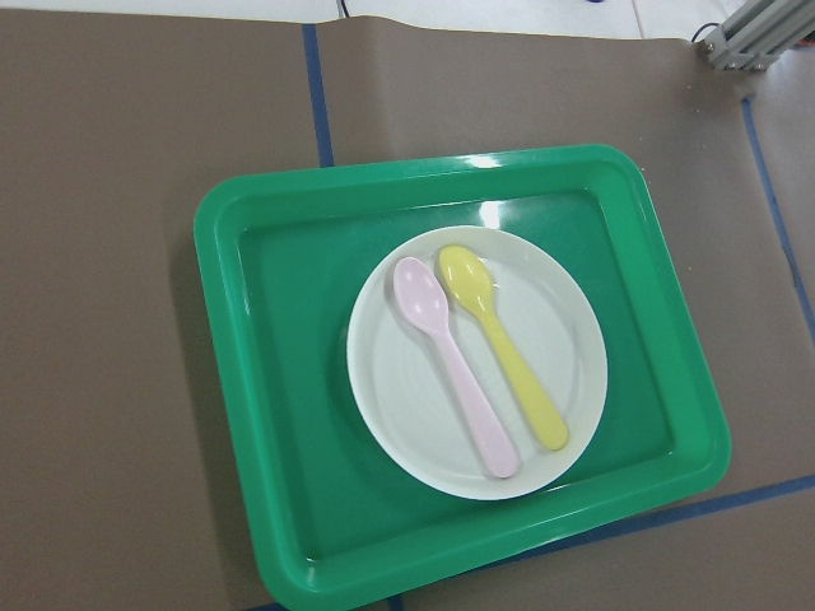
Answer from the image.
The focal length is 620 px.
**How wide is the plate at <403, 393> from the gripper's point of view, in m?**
0.171 metres

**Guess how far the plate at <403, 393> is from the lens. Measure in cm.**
38.6 centimetres

